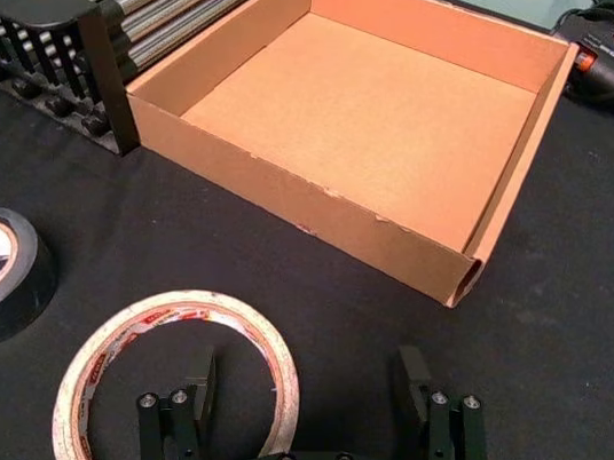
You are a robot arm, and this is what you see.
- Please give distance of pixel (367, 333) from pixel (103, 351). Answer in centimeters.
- Straight line: 11.3 cm.
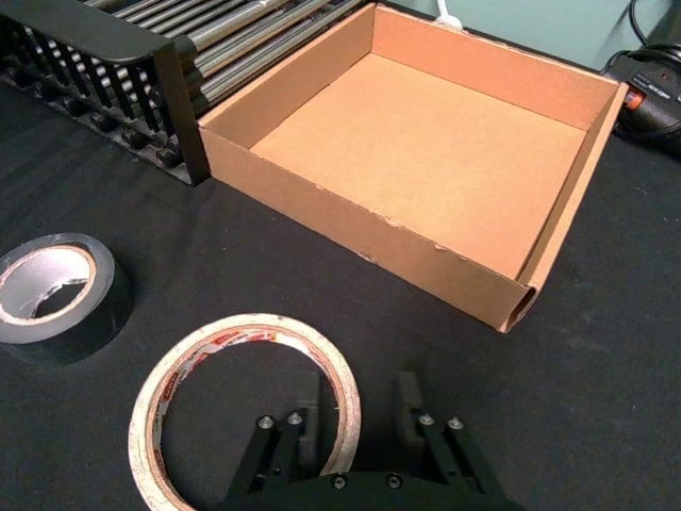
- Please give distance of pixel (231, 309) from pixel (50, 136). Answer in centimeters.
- Straight line: 19.8 cm.
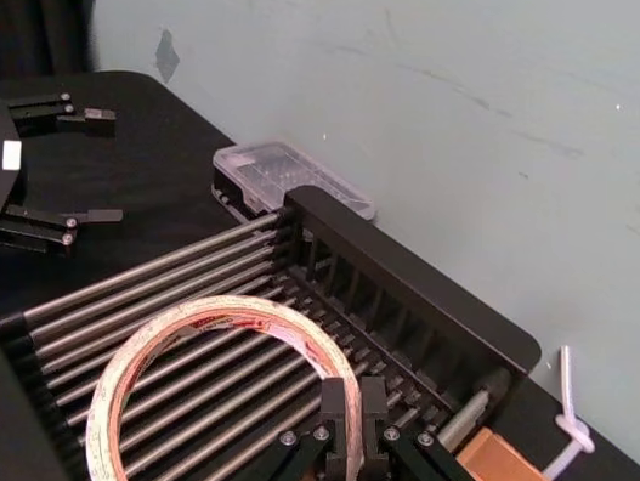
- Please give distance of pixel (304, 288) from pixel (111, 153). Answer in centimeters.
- Straight line: 31.5 cm.
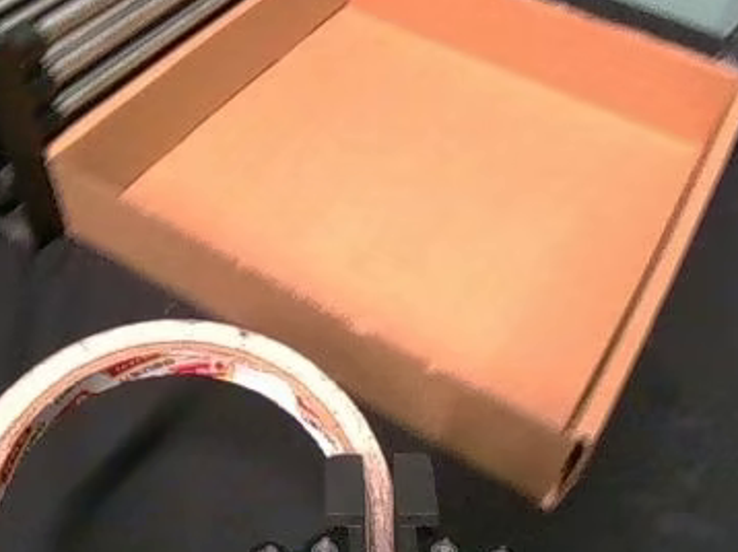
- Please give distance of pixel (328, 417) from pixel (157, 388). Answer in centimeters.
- Straight line: 9.4 cm.
